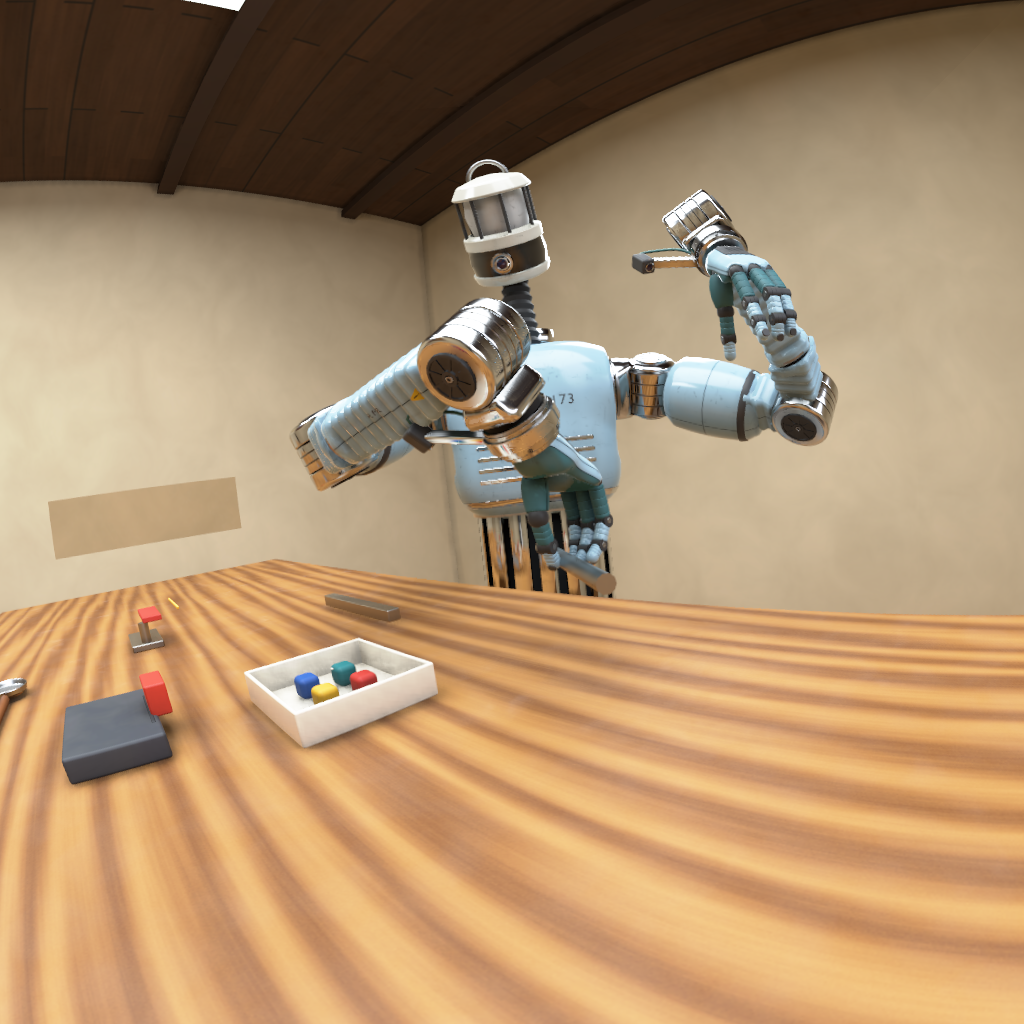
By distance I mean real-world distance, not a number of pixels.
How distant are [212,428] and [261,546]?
0.666 meters

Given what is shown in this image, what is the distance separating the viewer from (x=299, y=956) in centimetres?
14.1

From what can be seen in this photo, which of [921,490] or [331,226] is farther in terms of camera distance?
[331,226]

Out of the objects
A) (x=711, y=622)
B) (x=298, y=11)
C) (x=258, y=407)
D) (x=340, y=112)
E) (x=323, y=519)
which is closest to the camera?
(x=711, y=622)

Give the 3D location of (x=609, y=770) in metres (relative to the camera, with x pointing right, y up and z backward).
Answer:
(0.057, -0.151, -0.274)

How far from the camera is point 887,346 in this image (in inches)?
60.16

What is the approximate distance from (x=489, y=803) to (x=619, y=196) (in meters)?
2.664

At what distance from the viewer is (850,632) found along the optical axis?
40.1cm

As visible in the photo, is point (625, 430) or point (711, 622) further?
point (625, 430)

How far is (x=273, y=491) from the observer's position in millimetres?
2550

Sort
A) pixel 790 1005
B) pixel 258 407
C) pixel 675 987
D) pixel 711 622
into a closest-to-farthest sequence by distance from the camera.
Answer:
1. pixel 790 1005
2. pixel 675 987
3. pixel 711 622
4. pixel 258 407

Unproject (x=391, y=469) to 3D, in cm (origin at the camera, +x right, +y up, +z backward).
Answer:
(-73.6, 26.0, -309.8)

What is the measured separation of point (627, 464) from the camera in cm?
244.0

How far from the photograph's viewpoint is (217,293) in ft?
7.491

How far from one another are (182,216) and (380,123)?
117.9 centimetres

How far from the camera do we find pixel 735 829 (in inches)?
7.83

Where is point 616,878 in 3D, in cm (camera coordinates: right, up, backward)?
(4.6, -16.0, -18.3)

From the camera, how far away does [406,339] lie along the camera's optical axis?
10.457 ft

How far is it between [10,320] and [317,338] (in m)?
1.750

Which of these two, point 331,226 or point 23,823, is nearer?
point 23,823

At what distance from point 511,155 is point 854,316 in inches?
81.04

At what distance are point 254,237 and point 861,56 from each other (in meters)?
3.204

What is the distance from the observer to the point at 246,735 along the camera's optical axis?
346mm
